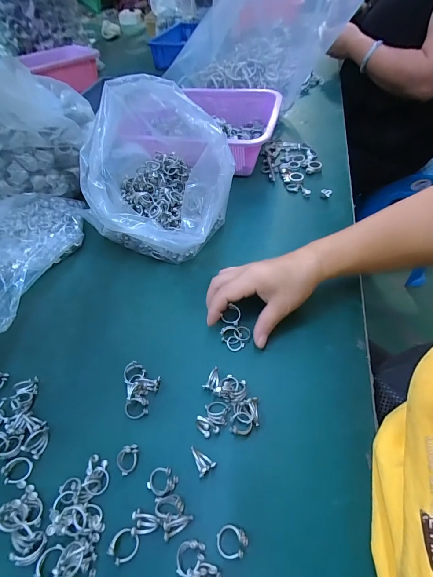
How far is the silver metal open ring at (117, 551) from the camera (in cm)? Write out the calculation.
Endpoints: (123, 528), (123, 564)
Actual size ≈ 2.8 cm
Apparent size = 564 − 528 = 36 px
Focal length ≈ 290 px
Distance = focal length × actual size / apparent size = 290 × 2.8 / 36 = 22.6 cm
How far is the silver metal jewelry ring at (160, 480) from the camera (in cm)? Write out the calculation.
Endpoints: (147, 482), (178, 482)
Actual size ≈ 2.7 cm
Apparent size = 178 − 147 = 31 px
Distance = focal length × actual size / apparent size = 290 × 2.7 / 31 = 25.3 cm
